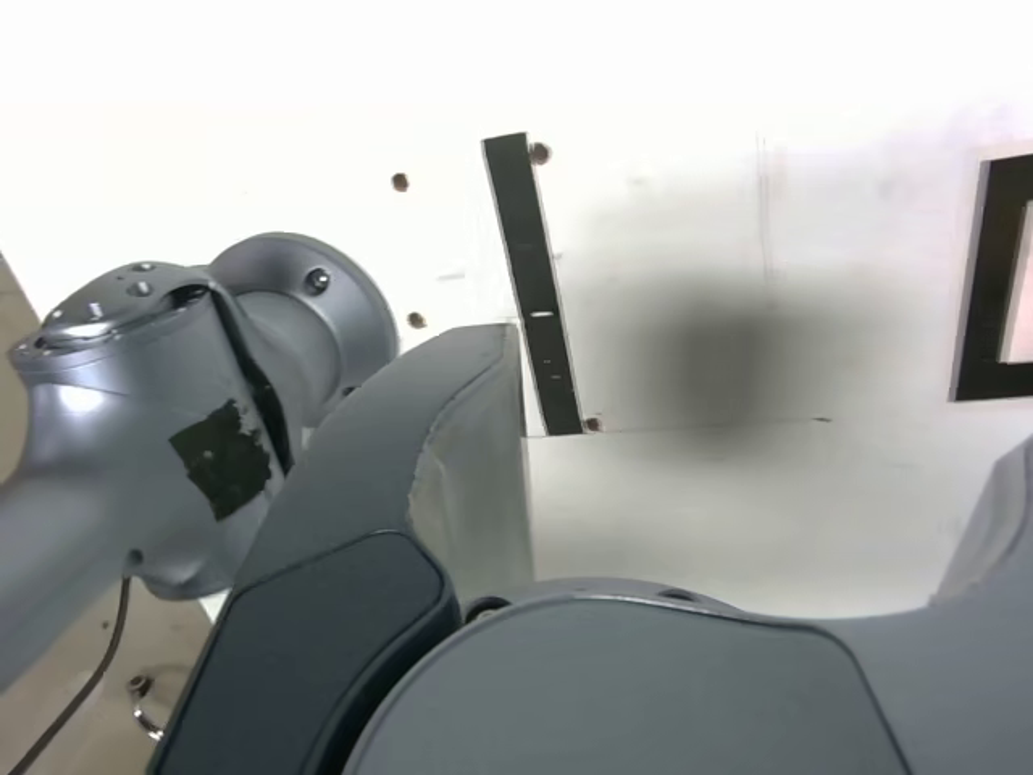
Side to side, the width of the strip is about 2.0 cm.
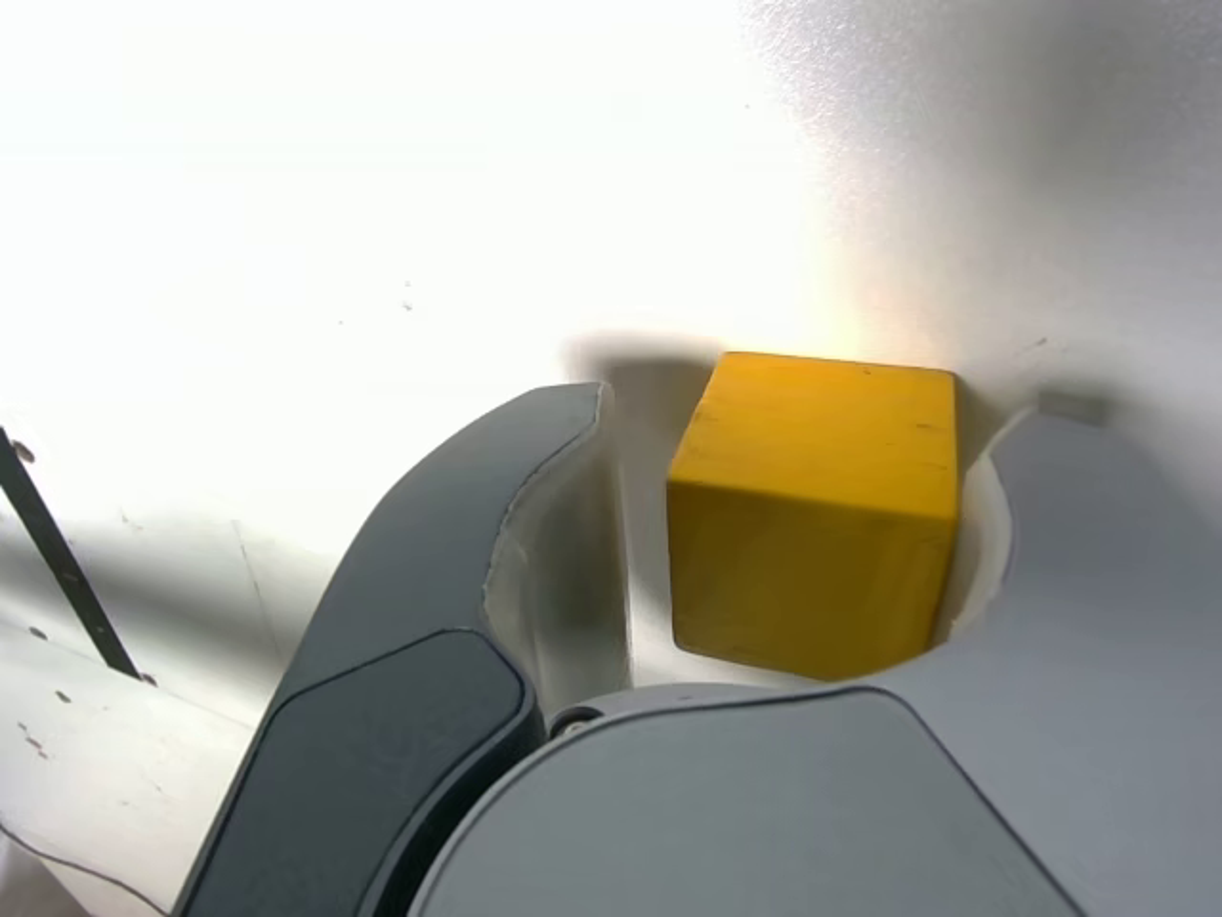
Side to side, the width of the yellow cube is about 3.9 cm.
